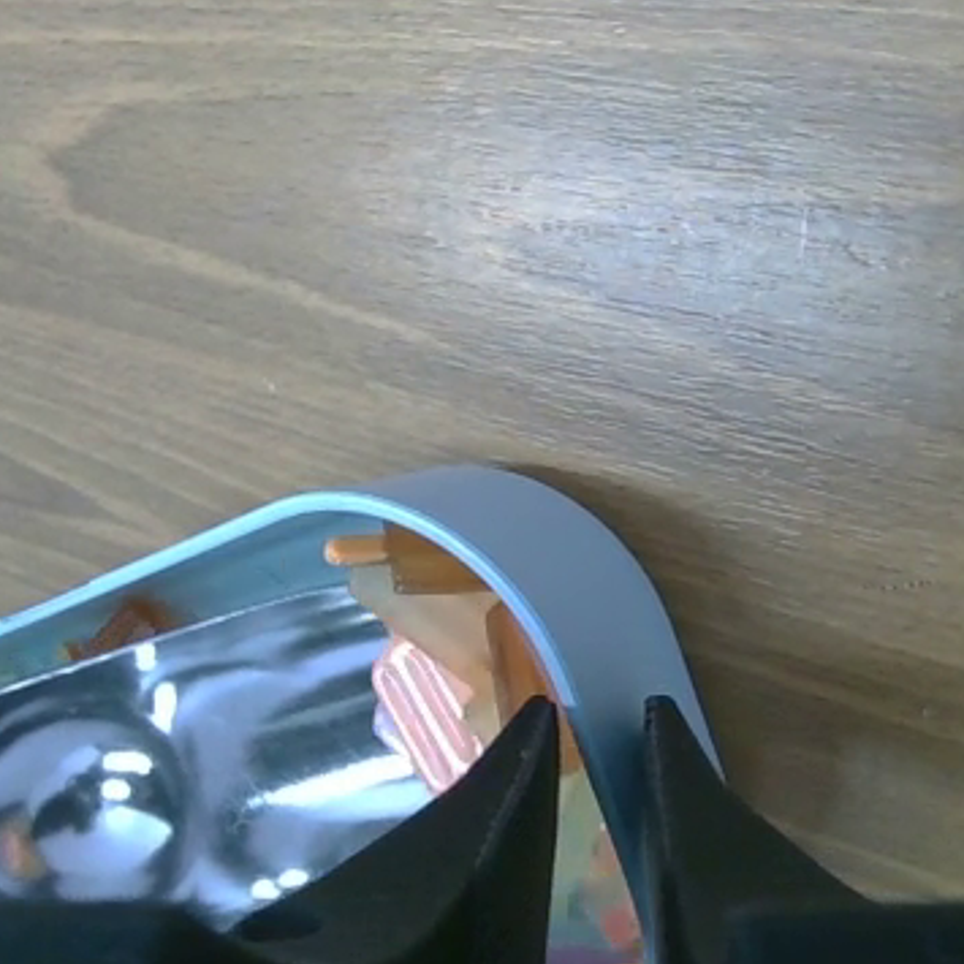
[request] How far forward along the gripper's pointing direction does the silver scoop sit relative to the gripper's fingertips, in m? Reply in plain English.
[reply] 0.032 m ahead.
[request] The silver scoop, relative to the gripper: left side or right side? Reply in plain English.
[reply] Left!
